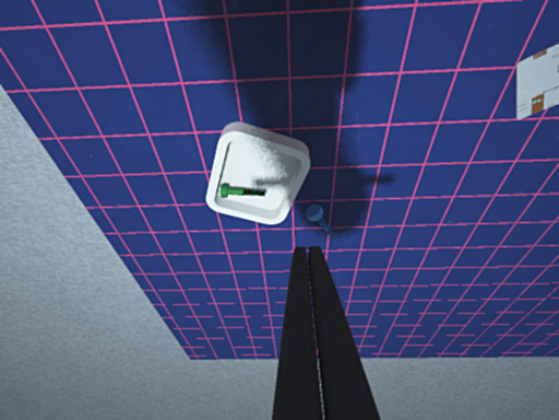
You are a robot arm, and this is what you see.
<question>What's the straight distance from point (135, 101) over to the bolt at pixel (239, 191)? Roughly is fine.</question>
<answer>about 12 cm</answer>
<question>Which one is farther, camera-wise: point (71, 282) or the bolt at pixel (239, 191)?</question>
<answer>point (71, 282)</answer>
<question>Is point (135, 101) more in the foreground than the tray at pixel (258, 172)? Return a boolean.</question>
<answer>true</answer>
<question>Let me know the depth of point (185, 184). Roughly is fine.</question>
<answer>about 31 cm</answer>
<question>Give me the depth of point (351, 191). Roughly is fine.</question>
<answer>about 31 cm</answer>
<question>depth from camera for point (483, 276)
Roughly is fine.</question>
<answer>about 42 cm</answer>
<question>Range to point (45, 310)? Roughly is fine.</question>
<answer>about 177 cm</answer>
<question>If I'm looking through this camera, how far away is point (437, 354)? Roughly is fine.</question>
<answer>about 62 cm</answer>
